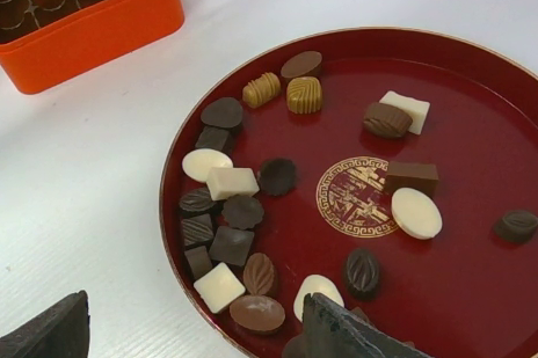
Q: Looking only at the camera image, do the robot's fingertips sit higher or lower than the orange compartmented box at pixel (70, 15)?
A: Lower.
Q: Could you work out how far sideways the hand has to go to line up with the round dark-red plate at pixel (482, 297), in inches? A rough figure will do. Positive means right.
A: 7
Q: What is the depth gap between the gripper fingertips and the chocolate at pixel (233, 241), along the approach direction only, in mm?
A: 145
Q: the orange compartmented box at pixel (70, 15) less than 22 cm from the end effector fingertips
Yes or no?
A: No.
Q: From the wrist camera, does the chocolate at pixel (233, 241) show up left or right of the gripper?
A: right
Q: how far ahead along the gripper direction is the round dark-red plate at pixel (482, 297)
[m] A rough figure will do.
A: 0.10
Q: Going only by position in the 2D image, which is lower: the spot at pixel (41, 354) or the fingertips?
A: The spot at pixel (41, 354).
